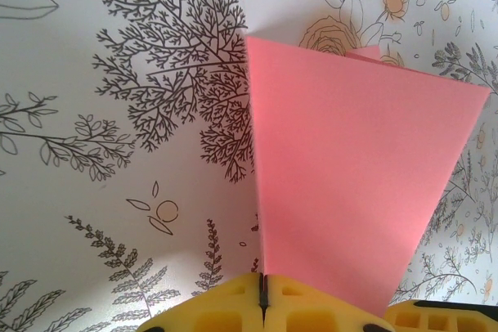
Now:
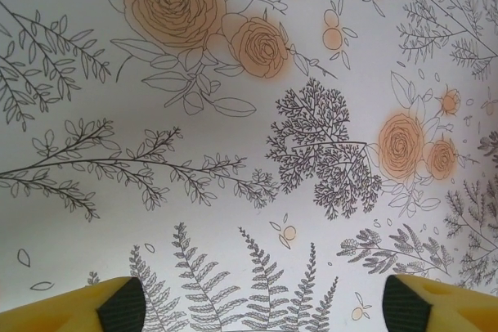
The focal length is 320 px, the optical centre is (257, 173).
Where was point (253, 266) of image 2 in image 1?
[111, 271]
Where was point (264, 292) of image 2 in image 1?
[138, 305]
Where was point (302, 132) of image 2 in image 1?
[163, 48]
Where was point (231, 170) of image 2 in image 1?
[25, 121]
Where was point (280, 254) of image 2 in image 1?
[157, 245]
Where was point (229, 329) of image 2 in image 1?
out of view
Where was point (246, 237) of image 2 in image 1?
[86, 230]
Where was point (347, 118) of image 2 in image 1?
[242, 23]
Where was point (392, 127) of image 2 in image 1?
[317, 36]
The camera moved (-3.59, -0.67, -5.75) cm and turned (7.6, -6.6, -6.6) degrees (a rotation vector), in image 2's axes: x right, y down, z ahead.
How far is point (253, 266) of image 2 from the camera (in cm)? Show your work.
Same point in image 1: (111, 271)
Lens distortion: small
Corrected for the turn = (111, 271) rotated by (-7.6, 6.6, 6.6) degrees = (135, 298)
Shift in x = 135 - 253 = -118 px
Pixels from centre = 135 - 257 = -122 px
Depth = (focal length × move right - pixels from centre × move ahead) / shift = (320 × (-3.59) - (-122) × (-5.75)) / (-118) = (-1148.8 - 701.5) / (-118) = -1850.3 / (-118) = 15.7 cm
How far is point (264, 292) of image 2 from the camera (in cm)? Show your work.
Same point in image 1: (138, 305)
Lens distortion: small
Corrected for the turn = (138, 305) rotated by (-7.6, 6.6, 6.6) degrees = (155, 338)
Shift in x = 155 - 264 = -109 px
Pixels from centre = 155 - 257 = -102 px
Depth = (focal length × move right - pixels from centre × move ahead) / shift = (320 × (-3.59) - (-102) × (-5.75)) / (-109) = (-1148.8 - 586.5) / (-109) = -1735.3 / (-109) = 15.9 cm
